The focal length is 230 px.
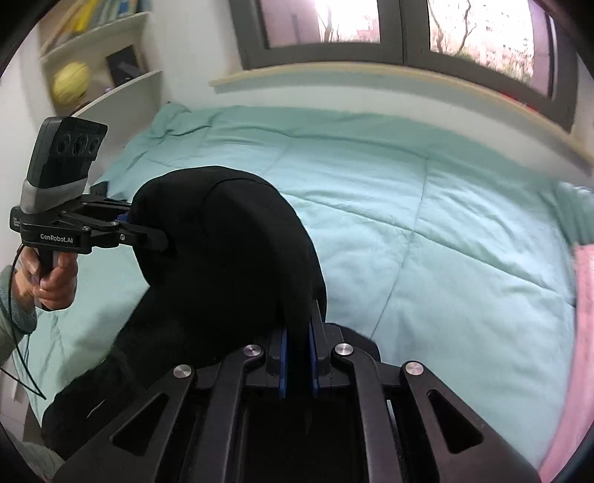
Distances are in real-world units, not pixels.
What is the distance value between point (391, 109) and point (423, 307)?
0.56 metres

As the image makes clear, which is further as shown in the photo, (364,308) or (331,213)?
(331,213)

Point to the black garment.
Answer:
(230, 260)

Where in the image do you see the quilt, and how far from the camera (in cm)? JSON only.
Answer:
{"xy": [445, 242], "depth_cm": 39.1}

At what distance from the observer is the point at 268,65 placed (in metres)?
0.67

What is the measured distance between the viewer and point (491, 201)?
1.359 ft

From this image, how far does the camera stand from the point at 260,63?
0.67 meters

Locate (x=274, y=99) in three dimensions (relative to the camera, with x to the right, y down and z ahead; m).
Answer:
(-0.071, -0.530, 0.685)

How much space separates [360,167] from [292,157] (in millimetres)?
194

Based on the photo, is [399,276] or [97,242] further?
[399,276]

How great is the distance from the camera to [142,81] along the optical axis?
791 millimetres

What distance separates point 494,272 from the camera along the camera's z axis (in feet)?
1.08

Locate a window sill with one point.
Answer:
(371, 74)

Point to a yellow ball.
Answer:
[71,87]

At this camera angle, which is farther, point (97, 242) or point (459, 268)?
point (459, 268)

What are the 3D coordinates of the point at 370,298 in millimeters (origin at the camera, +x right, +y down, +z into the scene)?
(123, 76, 363)

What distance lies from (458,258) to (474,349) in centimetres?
17.9

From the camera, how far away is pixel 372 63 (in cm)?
52.5

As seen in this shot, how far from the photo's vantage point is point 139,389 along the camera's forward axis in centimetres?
23.8

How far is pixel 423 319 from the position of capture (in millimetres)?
317

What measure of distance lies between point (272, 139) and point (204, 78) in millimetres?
495
